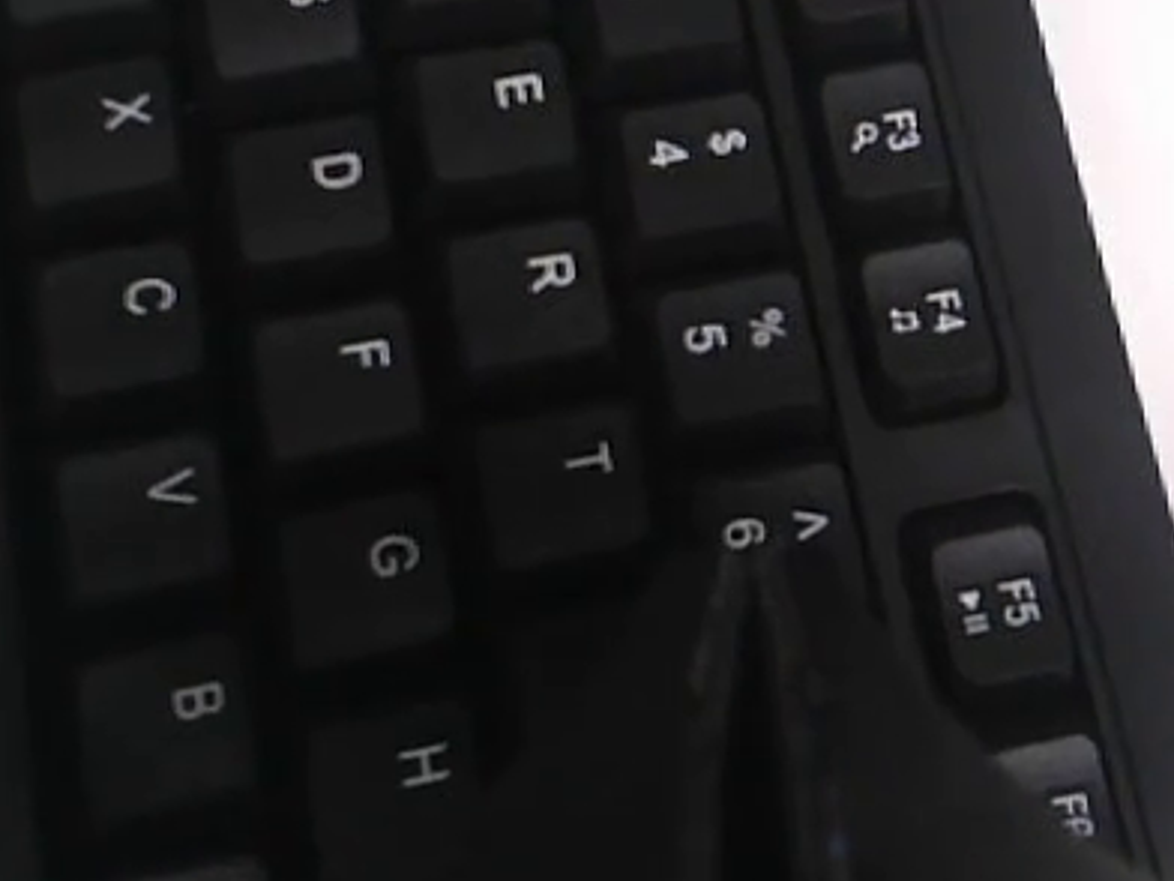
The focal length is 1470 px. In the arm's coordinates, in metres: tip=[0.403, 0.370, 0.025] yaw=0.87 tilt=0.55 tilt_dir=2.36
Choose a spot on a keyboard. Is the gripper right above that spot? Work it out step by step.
Keyboard: at (312, 166)
Going straight down, the gripper lands at: (734, 715)
Error right in the picture ≈ -0.042 m
Error up in the picture ≈ 0.051 m
Picture right, in the arm's axes = (cos(yaw), sin(yaw)) = (cos(0.87), sin(0.87)) = (0.645, 0.764)
Picture up, in the arm's axes = (-sin(yaw), cos(yaw)) = (-0.764, 0.645)
Move = error right × picture right + error up × picture up = -0.042 × (0.645, 0.764) + 0.051 × (-0.764, 0.645) = (-0.066, 0.001) m
New position = tip + move = (0.403, 0.370) + (-0.066, 0.001) = (0.337, 0.371) m
Distance to move = √((-0.066)² + 0.001²) = 0.066 m
Lined up (within 0.02 m)? 0.066 ≥ 0.02, so no
